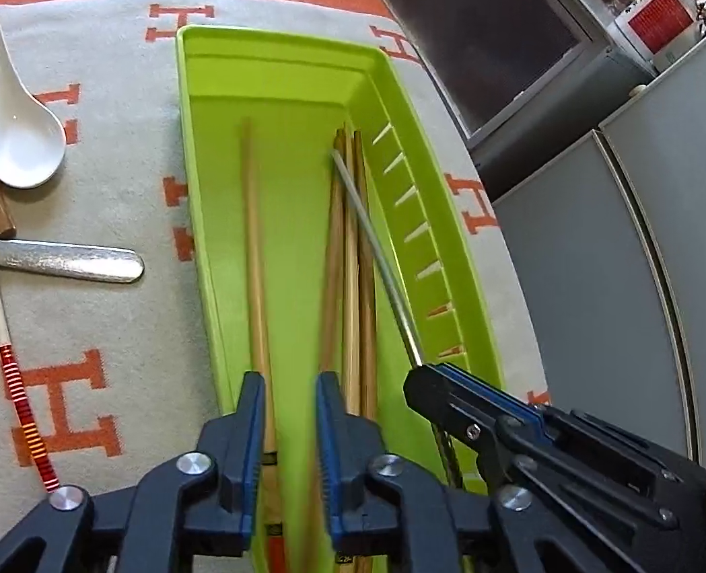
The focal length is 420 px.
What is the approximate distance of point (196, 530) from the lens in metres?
0.061

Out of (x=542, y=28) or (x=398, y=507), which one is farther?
(x=542, y=28)

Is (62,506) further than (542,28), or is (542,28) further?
(542,28)

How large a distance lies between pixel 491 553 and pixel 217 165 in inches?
7.60

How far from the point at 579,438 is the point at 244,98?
0.760 feet

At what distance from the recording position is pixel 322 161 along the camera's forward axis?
221 millimetres

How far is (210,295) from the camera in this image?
0.125 metres

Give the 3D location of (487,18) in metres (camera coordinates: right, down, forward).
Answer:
(0.241, -0.432, 0.554)

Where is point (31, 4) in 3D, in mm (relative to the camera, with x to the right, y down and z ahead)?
(-209, -199, 169)

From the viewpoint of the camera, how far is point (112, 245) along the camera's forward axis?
0.519 ft

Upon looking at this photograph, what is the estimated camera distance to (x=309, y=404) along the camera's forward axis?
17.4cm

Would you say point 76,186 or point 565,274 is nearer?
point 76,186

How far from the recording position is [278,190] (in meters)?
0.202

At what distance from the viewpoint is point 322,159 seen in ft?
0.726

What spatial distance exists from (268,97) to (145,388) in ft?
0.556

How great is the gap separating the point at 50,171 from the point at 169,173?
5.9 centimetres

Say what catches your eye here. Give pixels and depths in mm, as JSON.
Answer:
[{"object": "long pale wooden chopstick", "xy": [255, 270], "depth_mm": 180}, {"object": "lime-green plastic tray", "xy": [447, 229], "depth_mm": 190}, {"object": "steel knife handle", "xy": [43, 259], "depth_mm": 139}, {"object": "thin steel chopstick", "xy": [376, 243], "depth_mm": 203}, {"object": "white ceramic soup spoon", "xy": [23, 142], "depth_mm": 143}]

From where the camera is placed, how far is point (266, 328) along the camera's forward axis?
17.4 cm
